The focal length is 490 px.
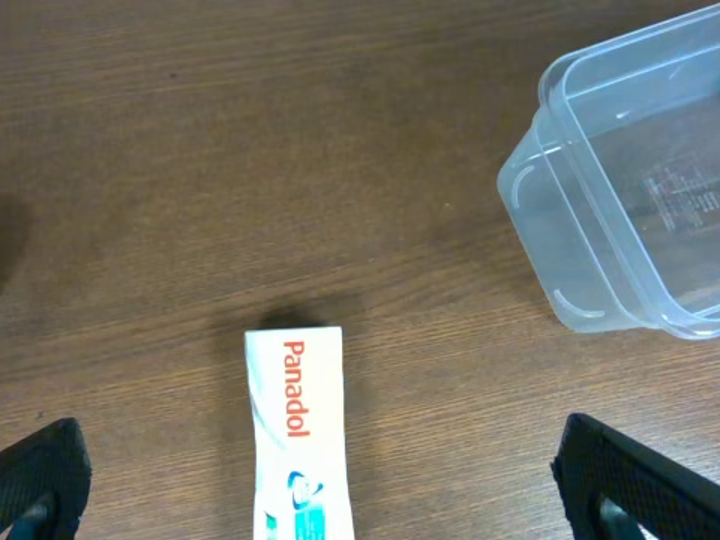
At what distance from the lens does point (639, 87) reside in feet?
0.986

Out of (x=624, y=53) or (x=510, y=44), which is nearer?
(x=624, y=53)

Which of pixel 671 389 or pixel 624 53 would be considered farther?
pixel 671 389

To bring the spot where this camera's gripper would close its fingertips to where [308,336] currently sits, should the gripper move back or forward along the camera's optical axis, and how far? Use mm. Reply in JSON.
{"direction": "forward", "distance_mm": 153}

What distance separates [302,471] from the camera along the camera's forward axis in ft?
0.753

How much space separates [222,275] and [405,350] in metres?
0.115

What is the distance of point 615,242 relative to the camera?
0.641ft

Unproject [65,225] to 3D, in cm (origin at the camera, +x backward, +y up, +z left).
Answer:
(-28.2, 2.7, 17.8)

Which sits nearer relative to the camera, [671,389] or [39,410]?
[39,410]

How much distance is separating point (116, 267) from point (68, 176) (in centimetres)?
6.9

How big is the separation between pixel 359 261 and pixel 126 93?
0.614 ft

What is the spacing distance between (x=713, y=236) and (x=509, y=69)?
0.540 ft

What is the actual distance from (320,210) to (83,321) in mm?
153

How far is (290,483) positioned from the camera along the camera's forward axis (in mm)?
228

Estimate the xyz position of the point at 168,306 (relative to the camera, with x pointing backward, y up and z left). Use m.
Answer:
(-0.275, -0.021, 0.111)

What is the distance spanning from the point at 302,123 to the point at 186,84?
0.266 feet

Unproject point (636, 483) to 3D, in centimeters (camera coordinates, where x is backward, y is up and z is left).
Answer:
(-7.5, -3.2, -4.1)

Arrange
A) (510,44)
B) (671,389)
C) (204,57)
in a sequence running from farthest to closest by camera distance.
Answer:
(510,44), (204,57), (671,389)

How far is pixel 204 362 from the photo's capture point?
0.270m

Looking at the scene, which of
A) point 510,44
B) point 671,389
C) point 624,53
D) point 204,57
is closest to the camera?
point 624,53

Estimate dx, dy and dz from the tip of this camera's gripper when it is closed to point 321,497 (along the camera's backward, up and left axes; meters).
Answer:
(-0.133, -0.073, 0.011)

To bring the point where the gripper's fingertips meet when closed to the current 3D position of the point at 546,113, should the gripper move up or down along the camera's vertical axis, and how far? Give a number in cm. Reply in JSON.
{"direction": "up", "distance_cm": 10.1}

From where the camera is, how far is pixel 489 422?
27.6 cm

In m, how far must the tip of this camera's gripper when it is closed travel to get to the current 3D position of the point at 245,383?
0.186

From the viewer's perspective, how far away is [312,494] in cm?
22.7

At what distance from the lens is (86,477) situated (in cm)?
9.2

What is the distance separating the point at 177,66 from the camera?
31.4cm
